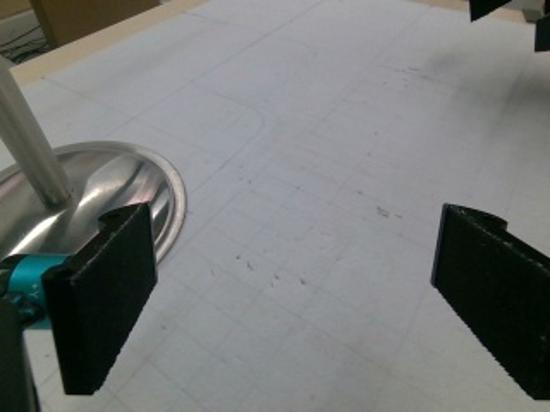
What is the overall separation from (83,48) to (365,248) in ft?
1.22

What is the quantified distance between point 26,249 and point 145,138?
0.402 ft

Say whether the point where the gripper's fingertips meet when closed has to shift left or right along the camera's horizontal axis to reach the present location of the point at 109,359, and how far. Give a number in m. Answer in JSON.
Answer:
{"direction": "left", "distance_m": 0.039}

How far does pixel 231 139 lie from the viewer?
28.8cm

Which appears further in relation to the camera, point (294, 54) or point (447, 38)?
point (447, 38)

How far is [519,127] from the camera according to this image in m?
0.31

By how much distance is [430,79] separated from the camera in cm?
35.9

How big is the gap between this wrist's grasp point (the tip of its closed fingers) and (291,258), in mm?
102

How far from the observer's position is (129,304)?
85 mm

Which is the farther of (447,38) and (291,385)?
(447,38)

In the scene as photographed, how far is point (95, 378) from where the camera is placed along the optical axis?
0.07m

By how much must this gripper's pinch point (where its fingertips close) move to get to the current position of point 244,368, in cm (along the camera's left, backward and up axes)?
(1.8, -5.6, -6.7)

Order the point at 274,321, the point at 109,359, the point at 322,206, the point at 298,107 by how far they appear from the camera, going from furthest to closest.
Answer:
the point at 298,107 → the point at 322,206 → the point at 274,321 → the point at 109,359

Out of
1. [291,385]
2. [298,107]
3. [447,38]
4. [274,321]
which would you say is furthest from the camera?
[447,38]

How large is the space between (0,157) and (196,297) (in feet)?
0.65

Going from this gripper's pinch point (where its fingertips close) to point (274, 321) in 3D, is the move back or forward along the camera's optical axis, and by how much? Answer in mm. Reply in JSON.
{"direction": "forward", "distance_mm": 73}

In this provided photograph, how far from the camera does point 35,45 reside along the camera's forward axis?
5.996 ft

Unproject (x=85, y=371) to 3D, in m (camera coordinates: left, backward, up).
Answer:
(0.036, -0.068, -0.031)

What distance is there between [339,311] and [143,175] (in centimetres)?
15.4

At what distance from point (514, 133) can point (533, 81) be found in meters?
0.10

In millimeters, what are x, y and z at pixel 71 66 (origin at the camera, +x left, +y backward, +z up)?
(207, -367, 142)

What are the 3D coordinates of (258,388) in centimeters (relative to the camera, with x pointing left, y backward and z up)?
(0.7, -16.4, -8.1)

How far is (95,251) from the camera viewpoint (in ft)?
0.24

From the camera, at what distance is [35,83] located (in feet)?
1.13

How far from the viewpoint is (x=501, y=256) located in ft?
0.26

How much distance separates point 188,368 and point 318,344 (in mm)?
62

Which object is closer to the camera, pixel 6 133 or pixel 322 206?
pixel 6 133
